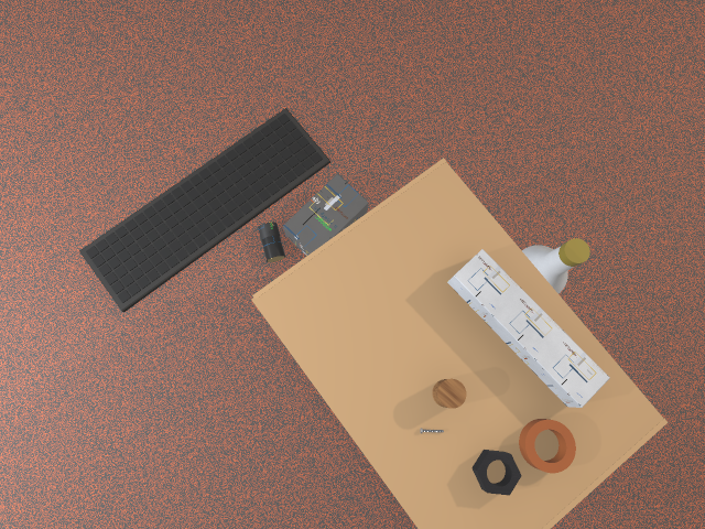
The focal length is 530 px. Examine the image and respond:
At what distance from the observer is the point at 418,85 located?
3.285ft

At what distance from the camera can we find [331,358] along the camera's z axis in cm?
56.4

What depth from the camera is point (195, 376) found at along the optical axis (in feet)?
2.851

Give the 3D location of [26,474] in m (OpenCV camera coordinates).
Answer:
(-0.504, 0.325, 0.828)

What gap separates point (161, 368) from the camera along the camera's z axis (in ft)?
2.855

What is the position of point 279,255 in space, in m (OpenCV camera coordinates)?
(-0.121, -0.016, 0.887)

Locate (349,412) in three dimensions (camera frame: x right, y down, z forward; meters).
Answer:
(-0.003, 0.153, 0.552)

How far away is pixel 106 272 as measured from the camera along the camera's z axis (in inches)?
34.88

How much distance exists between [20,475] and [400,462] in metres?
0.642

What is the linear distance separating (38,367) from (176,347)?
222 millimetres

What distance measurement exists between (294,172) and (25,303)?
498 mm

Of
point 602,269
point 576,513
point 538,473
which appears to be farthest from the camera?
point 602,269

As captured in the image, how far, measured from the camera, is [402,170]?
96.2cm

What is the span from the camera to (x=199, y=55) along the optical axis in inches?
39.43

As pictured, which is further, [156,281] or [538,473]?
[156,281]

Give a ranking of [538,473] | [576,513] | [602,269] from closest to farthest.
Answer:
[538,473], [576,513], [602,269]

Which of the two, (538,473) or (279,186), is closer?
(538,473)

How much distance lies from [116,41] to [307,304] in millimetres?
742

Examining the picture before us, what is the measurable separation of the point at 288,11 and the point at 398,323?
0.733 metres

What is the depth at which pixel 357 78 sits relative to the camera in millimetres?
1001

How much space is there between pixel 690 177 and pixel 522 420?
68.6 centimetres

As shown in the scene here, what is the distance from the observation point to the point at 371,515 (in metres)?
0.830

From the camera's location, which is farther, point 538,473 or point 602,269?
point 602,269
